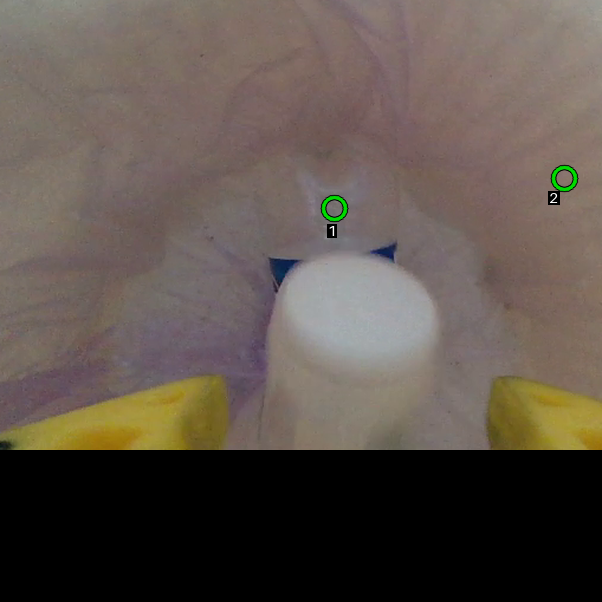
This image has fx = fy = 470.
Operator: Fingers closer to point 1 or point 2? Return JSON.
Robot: {"result": "point 2"}
